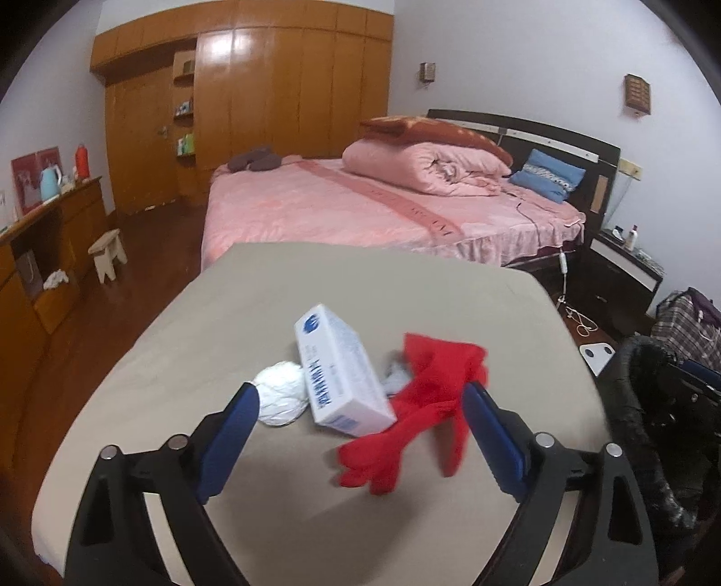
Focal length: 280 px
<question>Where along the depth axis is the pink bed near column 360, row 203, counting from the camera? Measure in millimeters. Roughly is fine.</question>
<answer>885 millimetres.</answer>
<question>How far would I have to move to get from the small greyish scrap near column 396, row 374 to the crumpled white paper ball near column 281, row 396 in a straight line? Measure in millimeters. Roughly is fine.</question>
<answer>98 millimetres.</answer>
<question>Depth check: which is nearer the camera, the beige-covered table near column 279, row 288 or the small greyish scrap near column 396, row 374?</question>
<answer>The small greyish scrap.</answer>
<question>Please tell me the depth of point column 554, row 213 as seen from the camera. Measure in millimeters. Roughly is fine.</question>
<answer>1154 millimetres.</answer>
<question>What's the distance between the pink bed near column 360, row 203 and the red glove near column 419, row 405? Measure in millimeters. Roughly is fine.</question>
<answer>807 millimetres.</answer>
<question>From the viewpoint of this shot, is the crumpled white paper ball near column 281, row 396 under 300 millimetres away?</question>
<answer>Yes.</answer>
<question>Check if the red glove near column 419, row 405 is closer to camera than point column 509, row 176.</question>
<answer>Yes.</answer>
